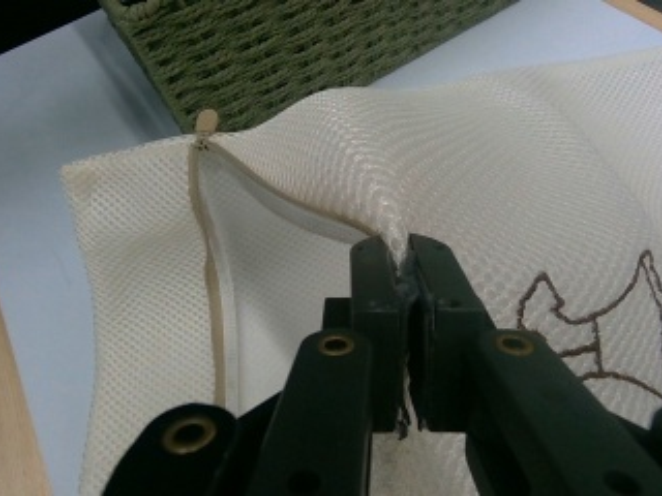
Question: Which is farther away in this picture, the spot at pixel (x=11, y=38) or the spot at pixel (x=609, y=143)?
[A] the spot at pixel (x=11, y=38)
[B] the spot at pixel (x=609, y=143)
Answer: A

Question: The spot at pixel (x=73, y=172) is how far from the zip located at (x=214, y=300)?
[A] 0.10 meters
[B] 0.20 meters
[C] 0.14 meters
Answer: A

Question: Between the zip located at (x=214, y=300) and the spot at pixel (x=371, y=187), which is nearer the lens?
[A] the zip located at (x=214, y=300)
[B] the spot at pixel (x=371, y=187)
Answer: B

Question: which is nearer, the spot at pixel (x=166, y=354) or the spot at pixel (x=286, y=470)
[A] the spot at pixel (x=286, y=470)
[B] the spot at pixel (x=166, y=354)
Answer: A

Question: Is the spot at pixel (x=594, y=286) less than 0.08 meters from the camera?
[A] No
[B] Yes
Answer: A

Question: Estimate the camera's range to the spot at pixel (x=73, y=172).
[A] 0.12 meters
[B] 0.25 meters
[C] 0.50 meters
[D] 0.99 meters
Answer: B

